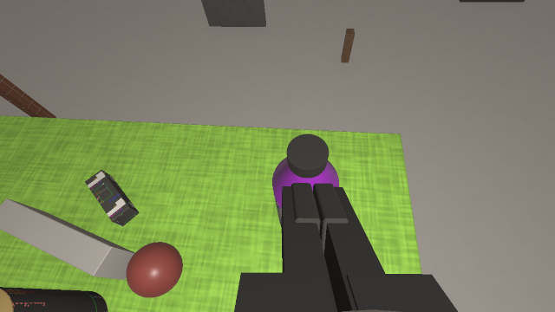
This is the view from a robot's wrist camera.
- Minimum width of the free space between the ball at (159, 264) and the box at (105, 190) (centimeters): 6.0 centimetres
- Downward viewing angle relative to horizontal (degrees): 61°
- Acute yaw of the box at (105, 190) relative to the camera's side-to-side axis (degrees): 45°
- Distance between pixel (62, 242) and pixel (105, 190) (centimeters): 7.9 centimetres
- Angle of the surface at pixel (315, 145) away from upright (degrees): 90°
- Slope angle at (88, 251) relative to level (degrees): 0°
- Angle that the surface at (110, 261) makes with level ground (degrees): 90°
